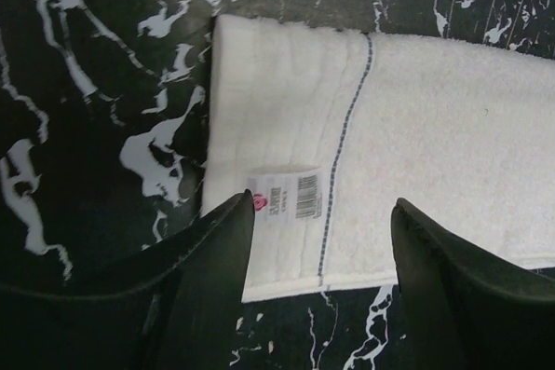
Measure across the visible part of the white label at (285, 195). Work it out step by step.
True size ≈ 2.6 cm
Endpoints: (284, 173), (288, 220)
Apparent size = √((288 - 284)² + (220 - 173)²) = 47 px
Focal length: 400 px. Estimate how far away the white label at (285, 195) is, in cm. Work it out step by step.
Distance from the camera = focal length · true size / apparent size = 400 · 2.6 / 47 = 22.1 cm
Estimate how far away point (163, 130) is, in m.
0.184
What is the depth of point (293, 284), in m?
0.226
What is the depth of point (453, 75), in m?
0.232
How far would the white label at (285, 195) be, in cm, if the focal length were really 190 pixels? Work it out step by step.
Distance from the camera = focal length · true size / apparent size = 190 · 2.6 / 47 = 10.5 cm
